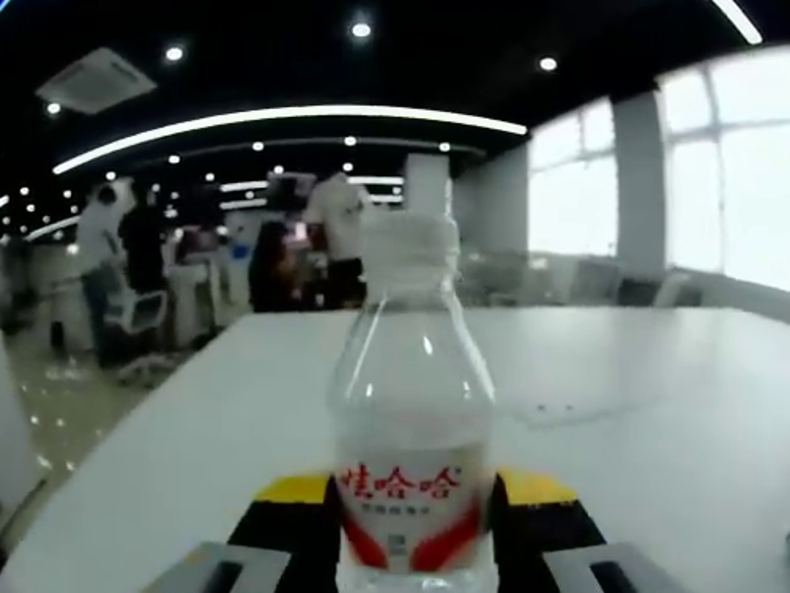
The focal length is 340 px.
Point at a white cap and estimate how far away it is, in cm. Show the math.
Pixel: (407, 245)
Edge pixels: (363, 246), (458, 246)
Size in the image = 458 - 363 = 95 px
Actual size ~ 2.7 cm
Depth = focal length * actual size / size in the image = 340 * 2.7 / 95 = 9.7 cm
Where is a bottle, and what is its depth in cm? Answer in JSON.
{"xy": [424, 527], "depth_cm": 8.4}
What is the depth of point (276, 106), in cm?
312.9
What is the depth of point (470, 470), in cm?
8.6
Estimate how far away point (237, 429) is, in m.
0.286
